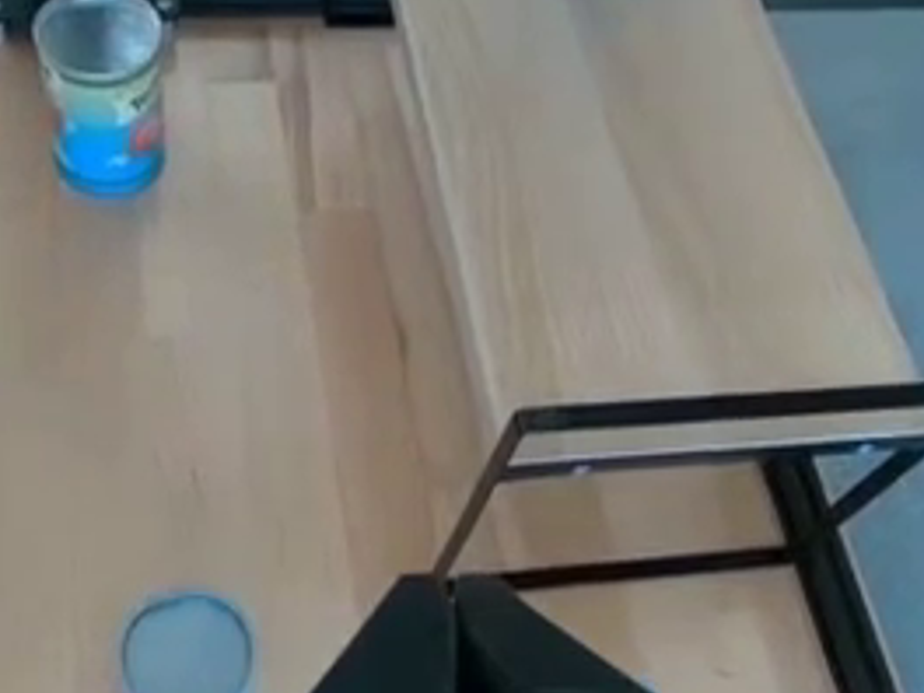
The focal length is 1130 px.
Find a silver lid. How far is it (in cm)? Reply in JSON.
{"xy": [96, 26], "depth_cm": 60.7}
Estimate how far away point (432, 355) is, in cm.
65.1
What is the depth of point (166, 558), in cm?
57.6
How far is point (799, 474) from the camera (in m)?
0.623
